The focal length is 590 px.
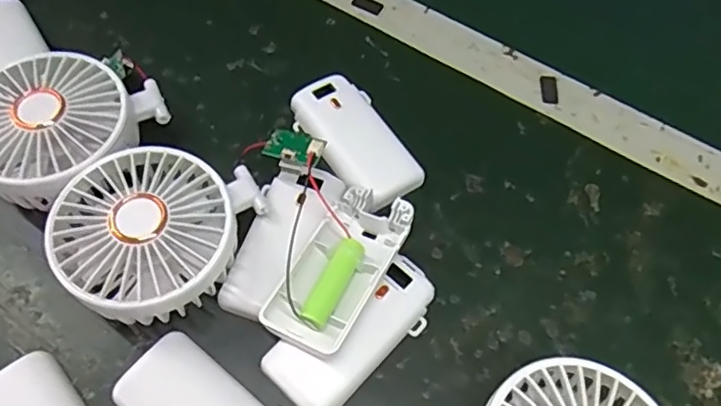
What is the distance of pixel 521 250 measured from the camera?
13.30 inches

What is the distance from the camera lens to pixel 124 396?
10.86 inches

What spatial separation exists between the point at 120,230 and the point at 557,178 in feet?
0.83

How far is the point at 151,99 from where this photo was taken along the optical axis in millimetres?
346

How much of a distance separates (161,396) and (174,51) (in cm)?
23.2

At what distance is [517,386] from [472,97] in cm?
20.2

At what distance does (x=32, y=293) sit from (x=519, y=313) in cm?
25.7

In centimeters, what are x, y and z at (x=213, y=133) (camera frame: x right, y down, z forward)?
(-9.1, -4.3, 36.4)

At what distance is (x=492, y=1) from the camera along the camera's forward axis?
47.4 cm

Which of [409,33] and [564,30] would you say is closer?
[409,33]

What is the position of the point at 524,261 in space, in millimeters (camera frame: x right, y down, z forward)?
(93, 33, 334)

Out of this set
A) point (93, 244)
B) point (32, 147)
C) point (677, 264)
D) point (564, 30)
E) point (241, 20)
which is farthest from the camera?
point (564, 30)

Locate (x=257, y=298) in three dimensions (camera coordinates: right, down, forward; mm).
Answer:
(-52, 48, 297)

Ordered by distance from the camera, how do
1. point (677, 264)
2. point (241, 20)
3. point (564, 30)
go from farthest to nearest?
point (564, 30) > point (241, 20) > point (677, 264)

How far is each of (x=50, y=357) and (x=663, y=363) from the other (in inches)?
12.27

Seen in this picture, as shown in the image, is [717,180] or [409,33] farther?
[409,33]

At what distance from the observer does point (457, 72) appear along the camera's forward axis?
15.82 inches

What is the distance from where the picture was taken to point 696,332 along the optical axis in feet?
1.05

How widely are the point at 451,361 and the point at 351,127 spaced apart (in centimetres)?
14.8

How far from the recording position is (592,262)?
0.34 metres

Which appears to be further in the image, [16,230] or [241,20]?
[241,20]

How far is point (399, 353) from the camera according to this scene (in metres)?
0.30

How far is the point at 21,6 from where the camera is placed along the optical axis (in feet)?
1.31
